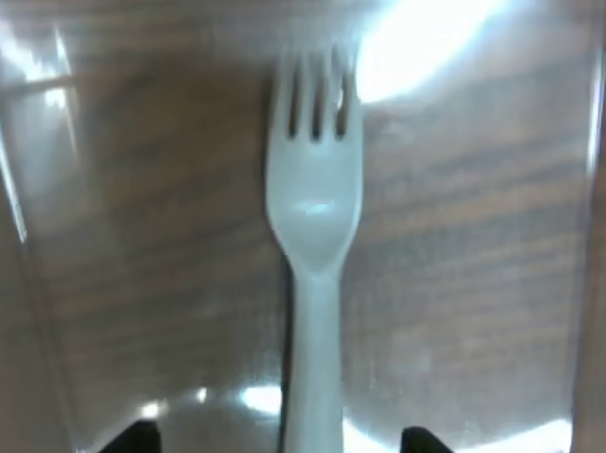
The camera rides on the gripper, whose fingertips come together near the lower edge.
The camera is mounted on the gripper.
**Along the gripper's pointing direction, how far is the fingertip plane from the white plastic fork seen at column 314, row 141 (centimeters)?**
Something like 6.7 centimetres.

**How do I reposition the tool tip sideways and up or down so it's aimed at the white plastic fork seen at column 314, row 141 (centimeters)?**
I'd say 0.9 centimetres right and 4.1 centimetres up.

